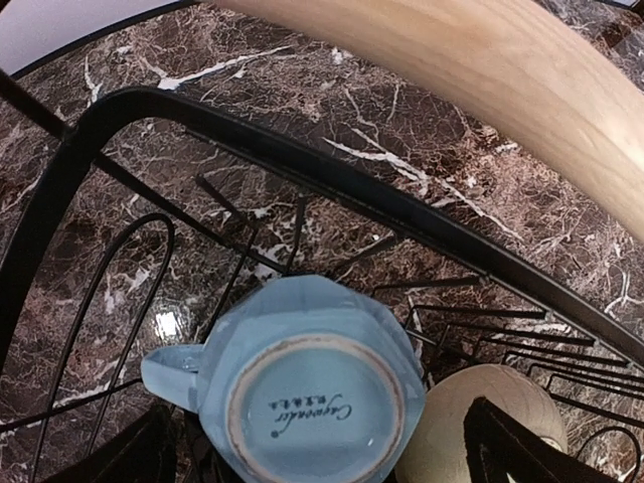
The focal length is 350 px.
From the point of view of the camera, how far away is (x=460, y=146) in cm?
24.3

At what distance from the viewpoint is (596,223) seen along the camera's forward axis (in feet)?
0.804

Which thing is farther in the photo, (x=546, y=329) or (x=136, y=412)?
(x=546, y=329)

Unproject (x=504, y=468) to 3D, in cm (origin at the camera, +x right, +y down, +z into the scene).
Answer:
(5.1, 6.0, 6.9)

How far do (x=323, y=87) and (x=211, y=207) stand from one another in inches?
4.77

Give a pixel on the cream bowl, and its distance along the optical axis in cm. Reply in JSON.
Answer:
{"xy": [440, 435], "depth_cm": 15.5}

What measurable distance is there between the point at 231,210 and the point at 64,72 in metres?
0.217

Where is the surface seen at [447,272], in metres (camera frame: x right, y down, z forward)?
(0.093, 0.021, 0.228)

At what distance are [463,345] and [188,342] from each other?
18.8 centimetres

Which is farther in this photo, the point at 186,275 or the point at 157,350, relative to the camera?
the point at 186,275

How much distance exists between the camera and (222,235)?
0.220 meters

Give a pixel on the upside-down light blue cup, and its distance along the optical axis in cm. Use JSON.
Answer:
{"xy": [312, 392], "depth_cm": 8.3}

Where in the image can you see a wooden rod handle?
[483, 70]

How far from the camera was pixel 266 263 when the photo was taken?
0.221 metres

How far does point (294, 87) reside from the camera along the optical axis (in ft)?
0.785

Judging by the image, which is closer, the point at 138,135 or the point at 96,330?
the point at 96,330

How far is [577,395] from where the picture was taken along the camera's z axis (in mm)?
222

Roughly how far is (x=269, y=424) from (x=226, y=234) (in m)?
0.156

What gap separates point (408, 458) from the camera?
6.54 inches

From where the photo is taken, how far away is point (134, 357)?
205 millimetres
